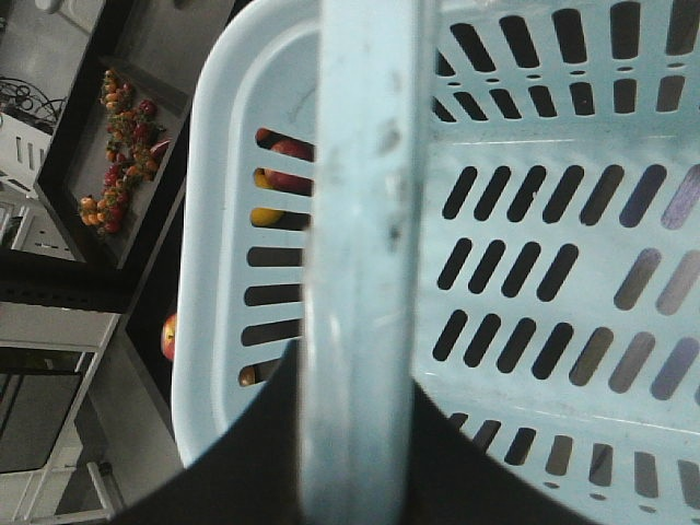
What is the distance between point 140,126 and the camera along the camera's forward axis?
130.5 cm

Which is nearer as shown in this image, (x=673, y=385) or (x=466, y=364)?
(x=673, y=385)

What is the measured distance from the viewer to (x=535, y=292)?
0.287 m

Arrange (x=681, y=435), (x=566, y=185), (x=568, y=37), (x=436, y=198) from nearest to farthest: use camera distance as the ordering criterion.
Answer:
(x=568, y=37) → (x=681, y=435) → (x=566, y=185) → (x=436, y=198)

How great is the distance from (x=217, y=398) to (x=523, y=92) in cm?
18.6

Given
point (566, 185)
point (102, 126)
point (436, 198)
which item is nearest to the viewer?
point (566, 185)

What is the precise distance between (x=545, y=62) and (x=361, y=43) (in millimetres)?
166

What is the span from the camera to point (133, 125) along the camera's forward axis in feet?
4.399

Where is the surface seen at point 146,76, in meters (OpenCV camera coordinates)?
(-0.484, -0.411, 1.368)

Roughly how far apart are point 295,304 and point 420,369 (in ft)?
0.293

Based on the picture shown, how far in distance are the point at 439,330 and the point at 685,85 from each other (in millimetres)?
170

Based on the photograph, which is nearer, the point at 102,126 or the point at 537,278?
the point at 537,278

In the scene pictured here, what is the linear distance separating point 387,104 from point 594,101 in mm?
201

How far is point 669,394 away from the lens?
0.249 metres

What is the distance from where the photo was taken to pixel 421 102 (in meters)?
0.074

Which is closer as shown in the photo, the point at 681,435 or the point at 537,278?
the point at 681,435

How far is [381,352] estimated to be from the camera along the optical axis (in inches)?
2.84

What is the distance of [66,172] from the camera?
1.647 m

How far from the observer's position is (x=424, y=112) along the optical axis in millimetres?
75

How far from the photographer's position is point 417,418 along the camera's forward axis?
8.3 cm

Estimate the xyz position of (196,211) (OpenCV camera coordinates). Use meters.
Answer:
(-0.057, -0.011, 0.217)

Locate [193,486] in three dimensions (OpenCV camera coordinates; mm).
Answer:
(-18, 31, 69)
